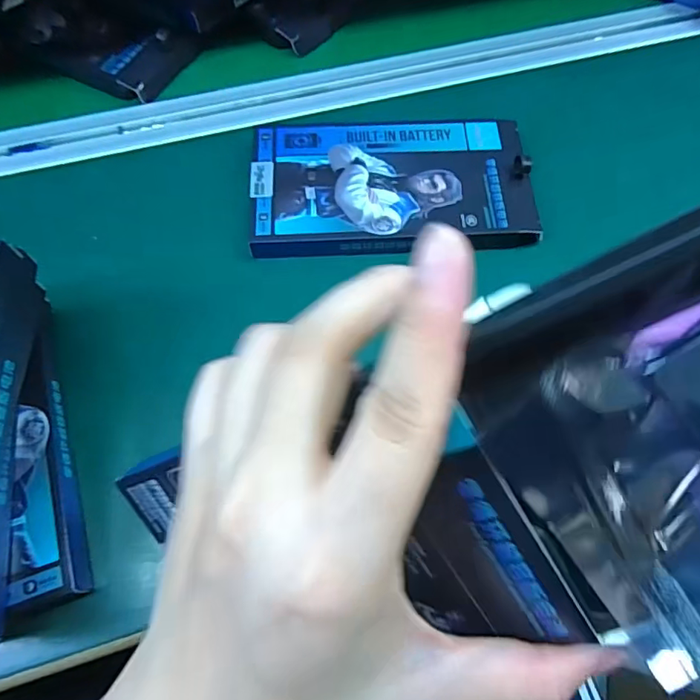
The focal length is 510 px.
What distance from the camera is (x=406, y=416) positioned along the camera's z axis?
0.354ft

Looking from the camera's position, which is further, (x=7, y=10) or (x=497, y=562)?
(x=7, y=10)

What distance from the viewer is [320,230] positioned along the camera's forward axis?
0.311 m

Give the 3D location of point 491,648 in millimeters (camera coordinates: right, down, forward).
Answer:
(39, 82, 138)

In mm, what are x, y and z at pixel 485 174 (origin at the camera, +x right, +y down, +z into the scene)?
(89, -114, 326)

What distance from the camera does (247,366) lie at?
137mm

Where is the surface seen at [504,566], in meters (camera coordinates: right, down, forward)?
(0.042, 0.059, 0.137)

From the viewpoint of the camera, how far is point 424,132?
13.37 inches

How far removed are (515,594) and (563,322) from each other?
0.079 metres

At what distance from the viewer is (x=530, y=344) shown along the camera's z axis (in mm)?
115

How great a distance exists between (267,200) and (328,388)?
226 millimetres

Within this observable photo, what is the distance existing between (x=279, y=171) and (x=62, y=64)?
20.3cm

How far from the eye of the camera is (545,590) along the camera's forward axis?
134 millimetres

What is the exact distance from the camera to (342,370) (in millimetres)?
122

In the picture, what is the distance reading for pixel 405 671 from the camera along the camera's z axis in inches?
5.09

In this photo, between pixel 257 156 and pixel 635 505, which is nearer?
pixel 635 505

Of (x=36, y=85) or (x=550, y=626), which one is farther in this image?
(x=36, y=85)

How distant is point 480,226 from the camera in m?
0.309

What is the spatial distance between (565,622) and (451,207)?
24.3 centimetres

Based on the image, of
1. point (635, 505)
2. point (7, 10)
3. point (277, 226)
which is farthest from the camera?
point (7, 10)

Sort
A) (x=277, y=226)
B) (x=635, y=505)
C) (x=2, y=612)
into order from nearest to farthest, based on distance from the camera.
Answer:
(x=635, y=505)
(x=2, y=612)
(x=277, y=226)

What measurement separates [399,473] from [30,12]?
0.452 m
